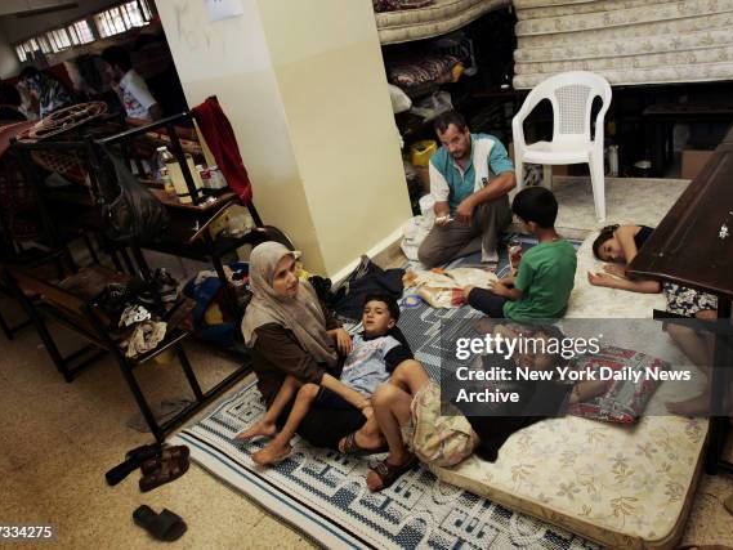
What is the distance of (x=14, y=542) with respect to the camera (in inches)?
88.8

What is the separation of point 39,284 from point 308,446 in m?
1.64

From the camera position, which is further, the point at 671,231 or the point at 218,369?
the point at 218,369

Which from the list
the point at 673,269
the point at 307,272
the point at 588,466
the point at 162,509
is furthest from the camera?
the point at 307,272

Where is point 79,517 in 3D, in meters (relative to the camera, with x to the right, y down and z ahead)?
(-1.21, 1.02, 2.30)

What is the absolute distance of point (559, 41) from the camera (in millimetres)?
3888

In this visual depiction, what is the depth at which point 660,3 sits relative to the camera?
344 centimetres

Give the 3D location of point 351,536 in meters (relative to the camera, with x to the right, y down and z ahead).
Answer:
(-0.05, 0.90, 1.86)

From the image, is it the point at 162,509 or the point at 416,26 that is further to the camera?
the point at 416,26

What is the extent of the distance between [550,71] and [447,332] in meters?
2.33

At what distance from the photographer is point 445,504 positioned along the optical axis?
75.3 inches

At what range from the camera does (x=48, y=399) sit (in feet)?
10.5

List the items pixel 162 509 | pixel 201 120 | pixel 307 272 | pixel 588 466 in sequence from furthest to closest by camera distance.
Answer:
1. pixel 307 272
2. pixel 201 120
3. pixel 162 509
4. pixel 588 466

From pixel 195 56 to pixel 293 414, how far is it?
85.5 inches

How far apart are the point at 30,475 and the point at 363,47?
9.72 ft

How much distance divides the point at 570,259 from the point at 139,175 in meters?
2.76

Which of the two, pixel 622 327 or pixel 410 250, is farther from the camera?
pixel 410 250

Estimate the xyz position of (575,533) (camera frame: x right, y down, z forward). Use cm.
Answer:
(66, 81, 171)

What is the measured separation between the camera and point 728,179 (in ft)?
5.70

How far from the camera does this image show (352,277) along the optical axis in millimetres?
3442

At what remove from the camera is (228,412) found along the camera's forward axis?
8.81 feet

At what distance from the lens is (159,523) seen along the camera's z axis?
2100 mm

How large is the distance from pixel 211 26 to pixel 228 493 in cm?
238
